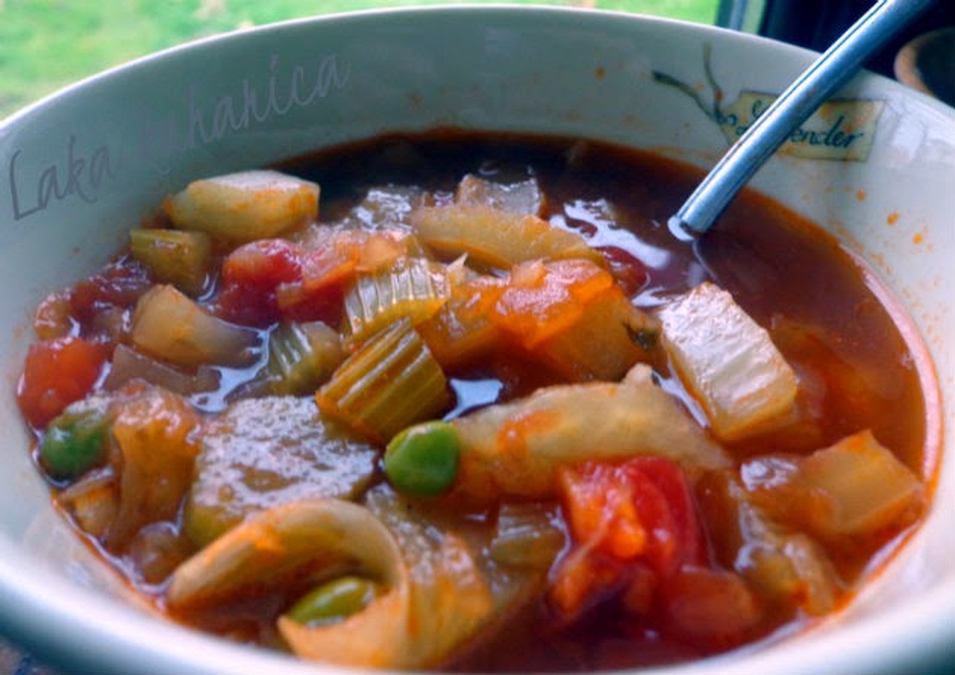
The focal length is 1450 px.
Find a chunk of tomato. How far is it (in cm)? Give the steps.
Location: (625, 530)
Edges: (554, 602), (681, 469)
Apparent size = sqrt((681 - 554)**2 + (602 - 469)**2) = 184 px
Physical size ~ 2.1 cm
Depth = focal length * physical size / apparent size = 1450 * 2.1 / 184 = 16.5 cm
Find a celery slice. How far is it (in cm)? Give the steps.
Location: (728, 363)
Edges: (682, 296), (770, 423)
Apparent size = sqrt((770 - 682)**2 + (423 - 296)**2) = 155 px
Physical size ~ 2.1 cm
Depth = focal length * physical size / apparent size = 1450 * 2.1 / 155 = 19.6 cm
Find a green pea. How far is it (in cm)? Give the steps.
Location: (332, 601)
Edges: (288, 616), (375, 586)
Apparent size = sqrt((375 - 288)**2 + (616 - 586)**2) = 92 px
Physical size ~ 1.0 cm
Depth = focal length * physical size / apparent size = 1450 * 1.0 / 92 = 15.8 cm
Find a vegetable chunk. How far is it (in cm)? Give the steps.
Location: (575, 434)
Edges: (463, 452), (690, 419)
Apparent size = sqrt((690 - 463)**2 + (452 - 419)**2) = 229 px
Physical size ~ 2.8 cm
Depth = focal length * physical size / apparent size = 1450 * 2.8 / 229 = 17.7 cm
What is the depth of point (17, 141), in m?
0.203
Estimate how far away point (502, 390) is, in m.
0.195
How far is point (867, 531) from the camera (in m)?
0.178
